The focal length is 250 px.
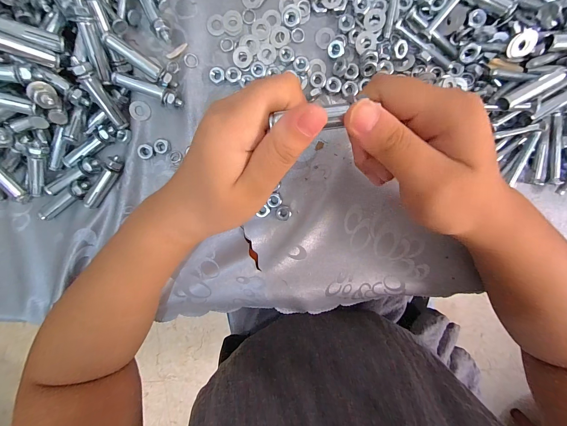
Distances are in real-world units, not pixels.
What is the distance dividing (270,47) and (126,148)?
0.155 metres

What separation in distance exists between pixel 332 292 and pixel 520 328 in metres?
0.156

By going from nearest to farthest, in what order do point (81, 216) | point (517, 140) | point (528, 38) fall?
point (528, 38) → point (517, 140) → point (81, 216)

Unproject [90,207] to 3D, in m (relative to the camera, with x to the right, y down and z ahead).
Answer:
(-0.177, -0.005, 0.233)

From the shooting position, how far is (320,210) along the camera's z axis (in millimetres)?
232

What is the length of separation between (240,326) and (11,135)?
1.290 ft

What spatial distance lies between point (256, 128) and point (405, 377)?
0.836 feet

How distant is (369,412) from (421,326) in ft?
0.578

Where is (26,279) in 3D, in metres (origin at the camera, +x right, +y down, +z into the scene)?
(-0.257, 0.067, 0.254)

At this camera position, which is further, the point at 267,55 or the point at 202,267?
the point at 202,267

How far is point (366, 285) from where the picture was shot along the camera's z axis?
0.240 meters

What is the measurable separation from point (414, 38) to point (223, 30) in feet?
0.513

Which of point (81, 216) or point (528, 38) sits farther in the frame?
point (81, 216)

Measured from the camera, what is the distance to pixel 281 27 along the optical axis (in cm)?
21.3

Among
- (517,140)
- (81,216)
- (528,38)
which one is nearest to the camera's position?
(528,38)

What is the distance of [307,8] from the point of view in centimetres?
21.0

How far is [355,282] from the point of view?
239mm

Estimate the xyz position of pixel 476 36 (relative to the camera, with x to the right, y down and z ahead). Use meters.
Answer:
(0.148, -0.135, 0.196)

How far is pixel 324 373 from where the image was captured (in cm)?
28.2

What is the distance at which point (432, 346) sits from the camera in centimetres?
35.7

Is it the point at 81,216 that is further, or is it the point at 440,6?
the point at 81,216

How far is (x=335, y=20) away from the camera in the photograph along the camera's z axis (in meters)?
0.212

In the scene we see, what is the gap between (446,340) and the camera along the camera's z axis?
14.45 inches
